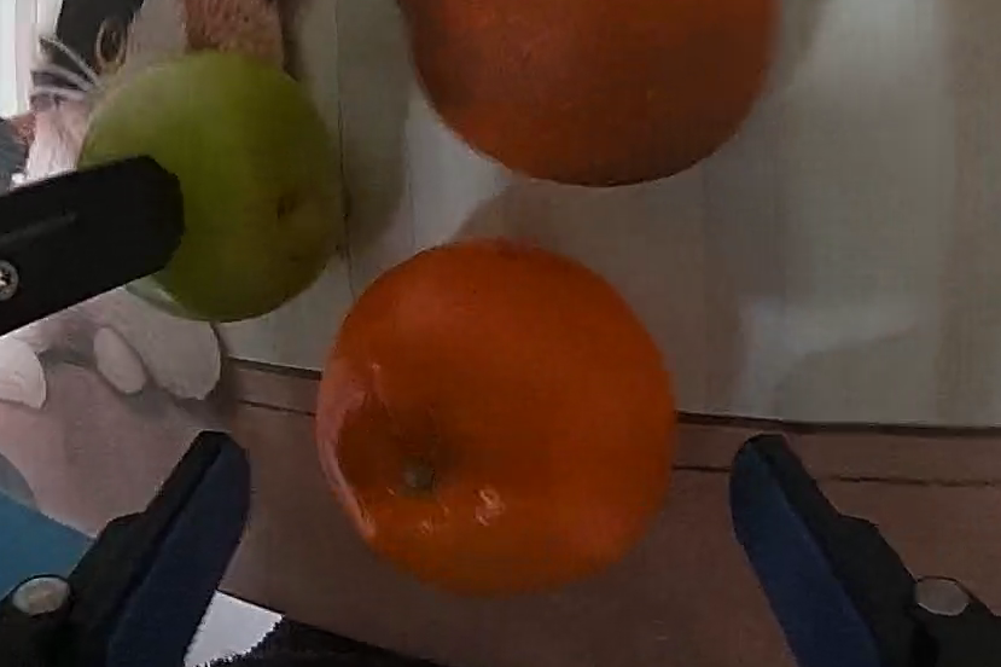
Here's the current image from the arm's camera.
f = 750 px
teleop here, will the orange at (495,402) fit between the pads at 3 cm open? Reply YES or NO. NO.
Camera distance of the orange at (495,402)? About 10.9 cm.
